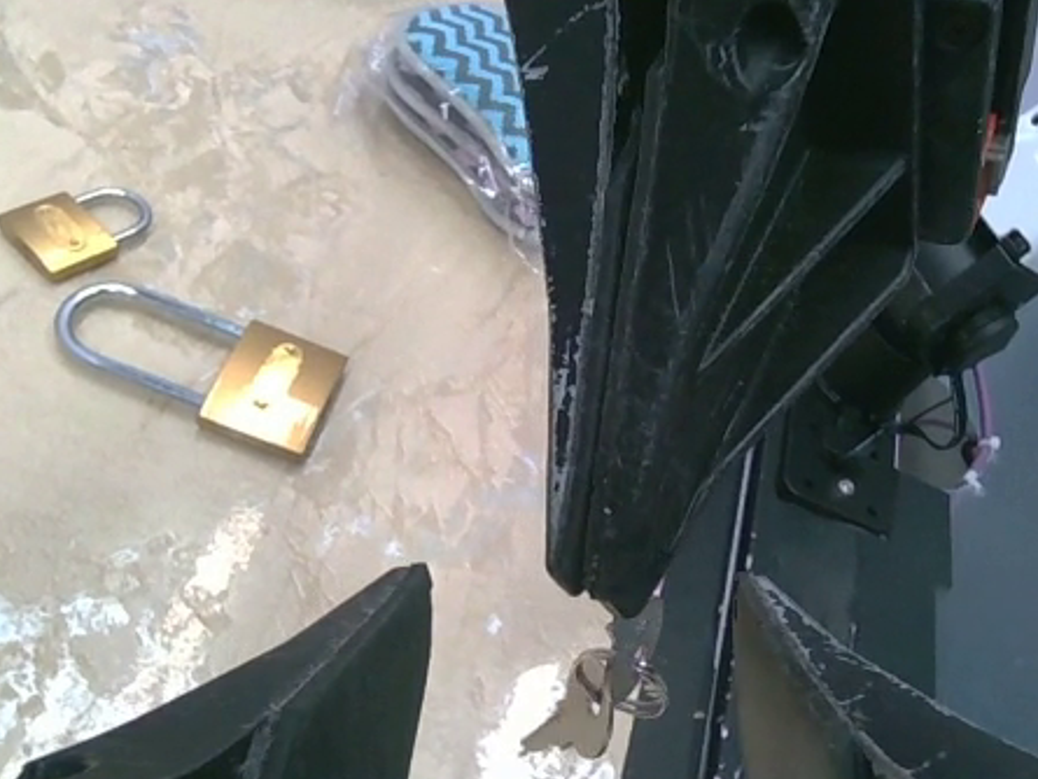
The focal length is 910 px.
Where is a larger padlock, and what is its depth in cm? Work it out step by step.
Pixel: (278, 379)
Edges: (60, 313), (326, 407)
Apparent size = sqrt((326 - 60)**2 + (407 - 313)**2) = 282 px
Actual size ~ 11.5 cm
Depth = focal length * actual size / apparent size = 910 * 11.5 / 282 = 37.1 cm
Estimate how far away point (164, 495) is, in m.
0.362
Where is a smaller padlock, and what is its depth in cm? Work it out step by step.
Pixel: (57, 232)
Edges: (19, 251), (147, 205)
Apparent size = sqrt((147 - 19)**2 + (251 - 205)**2) = 136 px
Actual size ~ 6.0 cm
Depth = focal length * actual size / apparent size = 910 * 6.0 / 136 = 40.1 cm
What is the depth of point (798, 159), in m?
0.137
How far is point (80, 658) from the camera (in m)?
0.320
